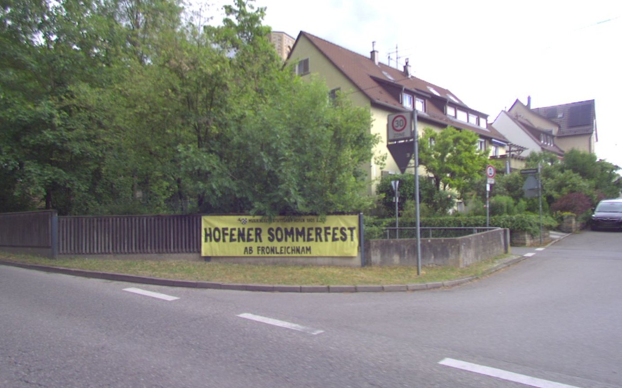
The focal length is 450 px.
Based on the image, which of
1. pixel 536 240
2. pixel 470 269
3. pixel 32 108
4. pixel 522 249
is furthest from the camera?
pixel 536 240

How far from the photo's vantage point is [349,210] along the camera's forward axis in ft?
37.6

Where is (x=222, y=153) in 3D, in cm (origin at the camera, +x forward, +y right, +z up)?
(1194, -240, 107)

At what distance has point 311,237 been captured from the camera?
11195 millimetres

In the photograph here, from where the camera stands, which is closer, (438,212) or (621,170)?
(438,212)

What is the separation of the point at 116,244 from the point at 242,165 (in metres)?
4.04

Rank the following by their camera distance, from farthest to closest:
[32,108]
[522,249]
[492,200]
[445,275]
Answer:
[492,200] > [522,249] > [32,108] > [445,275]

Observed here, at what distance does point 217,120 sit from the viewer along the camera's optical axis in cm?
1148

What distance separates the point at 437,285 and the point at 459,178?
17.7 m

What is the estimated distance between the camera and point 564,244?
2113 centimetres

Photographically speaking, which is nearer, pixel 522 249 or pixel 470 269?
pixel 470 269

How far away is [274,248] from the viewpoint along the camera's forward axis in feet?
36.7

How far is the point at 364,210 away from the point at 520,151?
3903cm

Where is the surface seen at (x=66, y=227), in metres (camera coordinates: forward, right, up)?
(11.19, -6.32, -0.83)

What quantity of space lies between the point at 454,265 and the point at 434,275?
1726mm

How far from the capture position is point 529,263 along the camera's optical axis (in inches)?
565

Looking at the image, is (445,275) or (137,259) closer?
(445,275)

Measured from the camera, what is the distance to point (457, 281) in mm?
9408

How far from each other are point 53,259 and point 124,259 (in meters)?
1.76

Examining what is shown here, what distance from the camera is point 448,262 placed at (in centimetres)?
1165

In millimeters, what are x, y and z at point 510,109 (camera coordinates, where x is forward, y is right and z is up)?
(59238, 25686, 10623)

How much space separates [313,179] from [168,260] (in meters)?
4.24

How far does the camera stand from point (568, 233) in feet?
82.3
